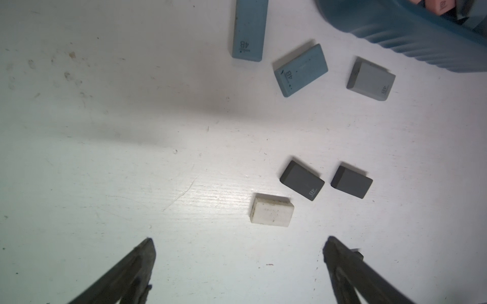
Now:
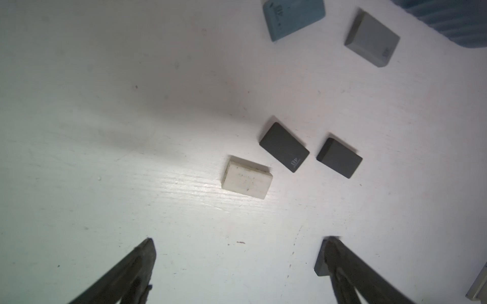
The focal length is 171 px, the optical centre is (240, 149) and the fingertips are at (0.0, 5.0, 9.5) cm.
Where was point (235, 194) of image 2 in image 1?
[263, 225]
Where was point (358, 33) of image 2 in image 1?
[357, 79]
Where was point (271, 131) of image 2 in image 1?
[288, 169]
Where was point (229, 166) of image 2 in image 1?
[256, 203]
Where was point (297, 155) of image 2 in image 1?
[314, 186]
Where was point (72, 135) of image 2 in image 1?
[128, 195]
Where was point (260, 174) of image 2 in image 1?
[283, 206]
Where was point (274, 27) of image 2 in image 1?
[285, 88]
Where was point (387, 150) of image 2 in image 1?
[395, 168]
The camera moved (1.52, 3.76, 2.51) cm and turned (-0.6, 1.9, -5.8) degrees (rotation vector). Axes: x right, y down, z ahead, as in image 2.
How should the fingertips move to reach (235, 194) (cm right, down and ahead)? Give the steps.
In image 1: (263, 225)
Lens distortion: small, but non-square pixels can throw off triangulation
Depth ≈ 17.2 cm
Right of the camera ≈ -0.5 cm
Down from the camera ≈ 4.2 cm
From the fingertips = (right, down, depth) − fingertips = (-0.5, 4.2, 17.2) − (0.0, 5.0, 9.5) = (-0.5, -0.8, 7.7) cm
Is that point where the fingertips would close? no
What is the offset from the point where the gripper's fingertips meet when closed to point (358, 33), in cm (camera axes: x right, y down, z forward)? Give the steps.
In image 1: (357, 79)
Lens distortion: small
Corrected for the turn = (357, 79) rotated by (0.6, -1.9, 5.8) degrees = (356, 90)
Shift in y = 90 − 33 = 57 px
Pixels from centre = 90 − 149 = -59 px
Depth = (focal length × move down − pixels from centre × move ahead) ÷ shift = (171 × 3.76 − (-59) × 2.51) ÷ 57 = (642.96 − (-148.09)) ÷ 57 = 791.05 ÷ 57 = 13.9 cm
Right of the camera ≈ 9.6 cm
Down from the camera ≈ -8.9 cm
From the fingertips = (right, down, depth) − fingertips = (9.6, -8.9, 13.9) − (0.0, 5.0, 9.5) = (9.6, -13.9, 4.4) cm
Is that point where the fingertips would close? no
